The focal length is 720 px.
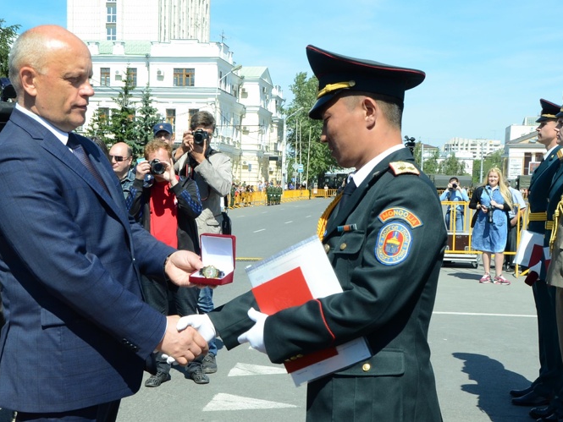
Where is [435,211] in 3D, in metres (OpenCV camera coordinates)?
(0.52, 0.00, 2.47)

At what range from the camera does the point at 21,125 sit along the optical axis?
2610 millimetres

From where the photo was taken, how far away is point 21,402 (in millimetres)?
2486

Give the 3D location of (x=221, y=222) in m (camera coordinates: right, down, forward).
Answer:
(-0.59, 0.12, 7.03)

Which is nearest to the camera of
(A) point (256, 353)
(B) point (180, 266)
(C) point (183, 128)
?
(B) point (180, 266)

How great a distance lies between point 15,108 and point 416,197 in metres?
1.53

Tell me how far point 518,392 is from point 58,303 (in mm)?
4581

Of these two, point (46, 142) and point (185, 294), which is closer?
point (46, 142)

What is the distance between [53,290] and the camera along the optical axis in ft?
7.96

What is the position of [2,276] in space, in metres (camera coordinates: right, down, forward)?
(-1.01, 0.24, 2.56)

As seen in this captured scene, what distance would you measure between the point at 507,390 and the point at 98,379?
4614 millimetres

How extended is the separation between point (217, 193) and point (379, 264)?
4423 millimetres

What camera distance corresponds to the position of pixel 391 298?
2343mm

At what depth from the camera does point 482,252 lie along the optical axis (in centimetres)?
1379

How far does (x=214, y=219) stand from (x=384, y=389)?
4.54 m

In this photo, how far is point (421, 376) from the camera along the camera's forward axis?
2.52m

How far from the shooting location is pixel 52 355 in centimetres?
248

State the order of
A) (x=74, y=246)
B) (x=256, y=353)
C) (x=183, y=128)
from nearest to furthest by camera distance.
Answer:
1. (x=74, y=246)
2. (x=256, y=353)
3. (x=183, y=128)

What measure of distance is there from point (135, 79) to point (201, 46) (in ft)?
24.8

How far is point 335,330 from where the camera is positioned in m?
2.36

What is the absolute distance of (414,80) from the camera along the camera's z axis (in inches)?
103

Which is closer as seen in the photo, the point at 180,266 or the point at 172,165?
the point at 180,266

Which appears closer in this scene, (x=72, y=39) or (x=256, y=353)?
(x=72, y=39)
